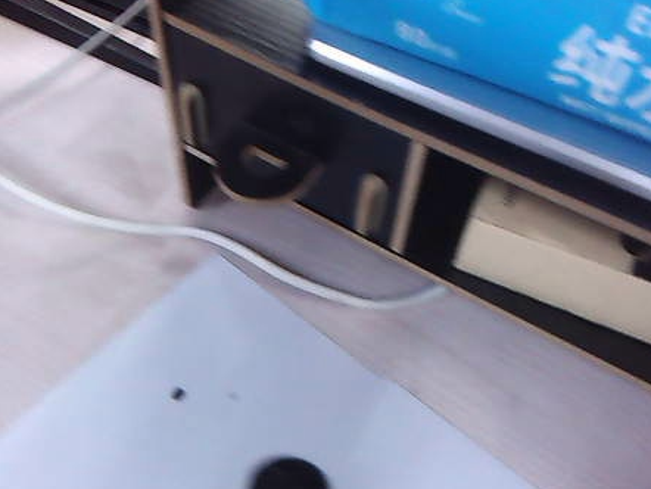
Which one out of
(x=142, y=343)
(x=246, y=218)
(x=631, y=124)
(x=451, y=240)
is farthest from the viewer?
(x=246, y=218)

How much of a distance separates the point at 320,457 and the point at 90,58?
268mm

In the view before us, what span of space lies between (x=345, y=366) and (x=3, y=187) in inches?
7.56

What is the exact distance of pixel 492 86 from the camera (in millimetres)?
204

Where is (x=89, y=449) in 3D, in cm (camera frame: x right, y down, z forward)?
(-9.1, 7.9, 25.3)

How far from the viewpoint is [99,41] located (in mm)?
389

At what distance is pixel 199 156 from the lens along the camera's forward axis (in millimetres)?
302

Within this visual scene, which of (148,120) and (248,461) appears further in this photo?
(148,120)

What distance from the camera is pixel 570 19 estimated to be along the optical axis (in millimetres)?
175

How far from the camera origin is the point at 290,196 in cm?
24.1

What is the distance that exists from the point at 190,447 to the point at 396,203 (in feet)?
0.401

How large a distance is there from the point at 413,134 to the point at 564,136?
1.74 inches

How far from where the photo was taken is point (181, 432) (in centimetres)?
26.0

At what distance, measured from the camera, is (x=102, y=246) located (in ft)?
1.015

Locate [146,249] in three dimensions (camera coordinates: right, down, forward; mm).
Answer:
(-84, 2, 310)

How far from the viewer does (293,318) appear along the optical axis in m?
0.293

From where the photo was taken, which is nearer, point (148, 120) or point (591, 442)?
point (591, 442)

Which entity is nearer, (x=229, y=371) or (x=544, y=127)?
(x=544, y=127)

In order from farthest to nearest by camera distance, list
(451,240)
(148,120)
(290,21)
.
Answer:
(148,120) > (451,240) > (290,21)

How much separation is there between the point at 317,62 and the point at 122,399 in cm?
15.2

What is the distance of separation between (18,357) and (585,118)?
23.2 centimetres

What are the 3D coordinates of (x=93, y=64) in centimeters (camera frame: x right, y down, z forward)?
(-13.4, -10.5, 38.5)

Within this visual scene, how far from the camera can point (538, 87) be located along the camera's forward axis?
0.628 ft
